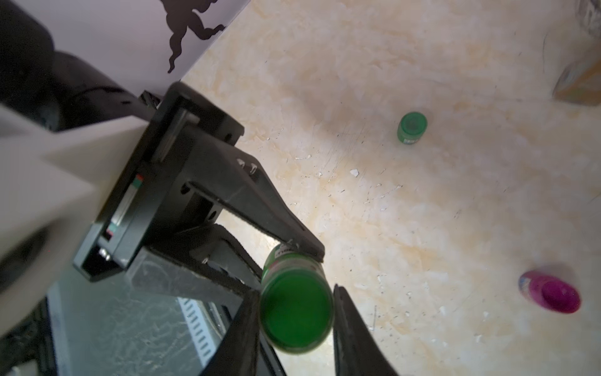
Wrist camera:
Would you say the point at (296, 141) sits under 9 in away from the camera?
no
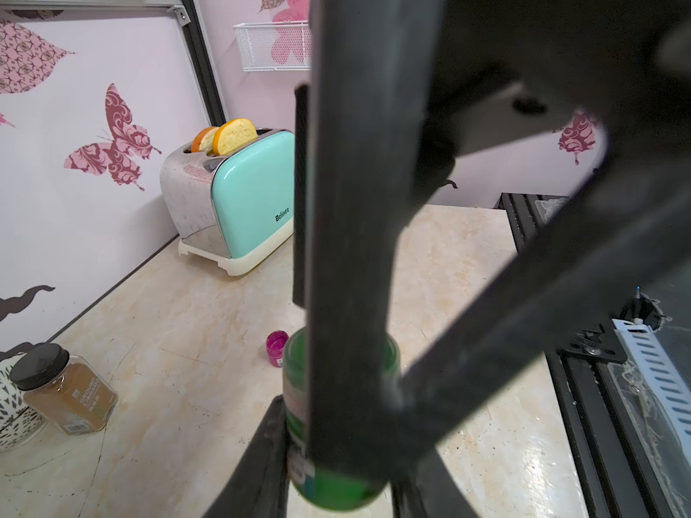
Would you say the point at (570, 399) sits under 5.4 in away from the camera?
no
